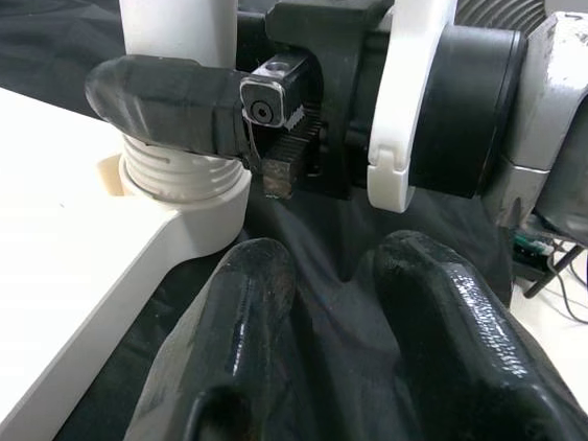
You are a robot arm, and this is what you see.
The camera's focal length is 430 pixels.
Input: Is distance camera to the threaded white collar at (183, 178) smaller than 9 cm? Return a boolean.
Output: False
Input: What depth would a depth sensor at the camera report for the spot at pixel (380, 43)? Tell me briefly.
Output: About 10.3 cm.
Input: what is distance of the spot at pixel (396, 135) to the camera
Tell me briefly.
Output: 9.3 cm from the camera.
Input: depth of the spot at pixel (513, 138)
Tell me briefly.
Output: Somewhere near 9.6 cm.
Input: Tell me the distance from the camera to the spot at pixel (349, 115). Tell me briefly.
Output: I'd estimate 10.7 cm.
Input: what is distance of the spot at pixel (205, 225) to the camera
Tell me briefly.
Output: The depth is 20.1 cm.
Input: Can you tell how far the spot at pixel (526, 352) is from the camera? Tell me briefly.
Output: Approximately 5.8 cm.
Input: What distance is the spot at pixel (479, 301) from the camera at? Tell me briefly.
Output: Roughly 6.6 cm from the viewpoint.
